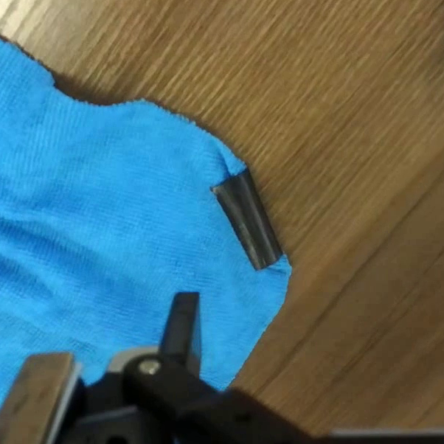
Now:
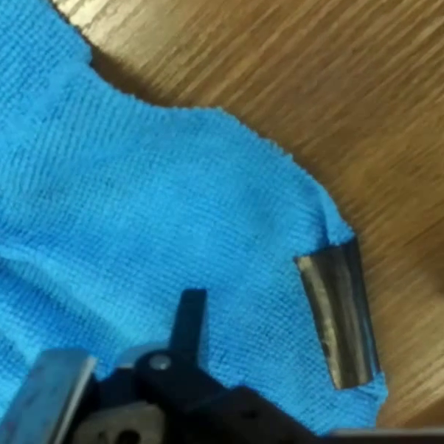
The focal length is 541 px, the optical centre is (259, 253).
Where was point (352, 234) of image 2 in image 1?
[245, 166]
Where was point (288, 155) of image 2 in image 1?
[192, 122]
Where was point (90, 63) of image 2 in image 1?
[54, 85]
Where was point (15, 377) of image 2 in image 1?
[41, 298]
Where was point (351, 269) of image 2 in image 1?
[249, 190]
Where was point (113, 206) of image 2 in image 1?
[86, 174]
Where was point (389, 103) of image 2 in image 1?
[251, 78]
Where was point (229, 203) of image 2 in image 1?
[161, 160]
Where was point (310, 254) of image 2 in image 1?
[220, 184]
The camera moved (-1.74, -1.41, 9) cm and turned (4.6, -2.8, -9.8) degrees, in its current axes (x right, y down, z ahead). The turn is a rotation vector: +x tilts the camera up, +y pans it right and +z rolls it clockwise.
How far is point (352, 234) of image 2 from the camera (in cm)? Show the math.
Match in image 1: (245, 166)
Lens distortion: small
With the camera's turn undone = (245, 166) rotated by (-4.6, 2.8, 9.8) degrees = (283, 211)
Disparity in x = 283 - 352 = -69 px
Pixels from centre = 283 - 259 = 24 px
Depth = (focal length · move right - pixels from centre · move ahead) / disparity = (541 · (-1.74) - 24 · 9) / (-69) = (-941.34 - 216) / (-69) = -1157.34 / (-69) = 16.8 cm
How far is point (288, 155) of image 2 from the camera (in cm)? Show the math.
Match in image 1: (192, 122)
Lens distortion: small
With the camera's turn undone = (192, 122) rotated by (-4.6, 2.8, 9.8) degrees = (239, 160)
Disparity in x = 239 - 288 = -49 px
Pixels from centre = 239 - 259 = -20 px
Depth = (focal length · move right - pixels from centre · move ahead) / disparity = (541 · (-1.74) - (-20) · 9) / (-49) = (-941.34 - (-180)) / (-49) = -761.34 / (-49) = 15.5 cm
